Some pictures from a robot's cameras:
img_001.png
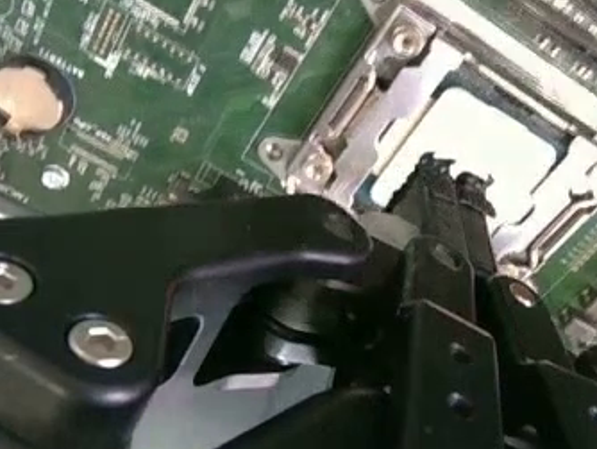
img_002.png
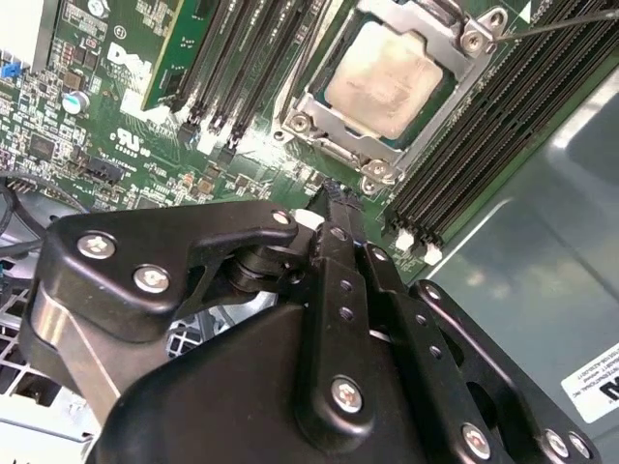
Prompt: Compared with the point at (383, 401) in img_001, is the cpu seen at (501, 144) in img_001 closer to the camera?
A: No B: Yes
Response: A

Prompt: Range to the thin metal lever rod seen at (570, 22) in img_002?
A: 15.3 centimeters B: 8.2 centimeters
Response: A

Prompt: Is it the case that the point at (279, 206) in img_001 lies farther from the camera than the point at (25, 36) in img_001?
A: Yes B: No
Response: B

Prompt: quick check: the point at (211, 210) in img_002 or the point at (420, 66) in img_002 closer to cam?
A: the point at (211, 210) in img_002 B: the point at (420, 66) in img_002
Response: A

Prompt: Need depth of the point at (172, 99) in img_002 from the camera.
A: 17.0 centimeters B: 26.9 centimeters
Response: A

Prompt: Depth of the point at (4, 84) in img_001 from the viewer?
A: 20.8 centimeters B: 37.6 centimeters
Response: A

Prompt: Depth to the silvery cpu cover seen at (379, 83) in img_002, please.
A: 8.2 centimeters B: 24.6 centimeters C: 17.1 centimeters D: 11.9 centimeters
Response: C

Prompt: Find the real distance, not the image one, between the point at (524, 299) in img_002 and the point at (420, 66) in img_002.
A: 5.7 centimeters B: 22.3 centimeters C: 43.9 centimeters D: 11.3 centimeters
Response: D

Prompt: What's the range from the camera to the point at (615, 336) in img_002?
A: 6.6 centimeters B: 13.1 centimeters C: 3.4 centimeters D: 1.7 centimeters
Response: B

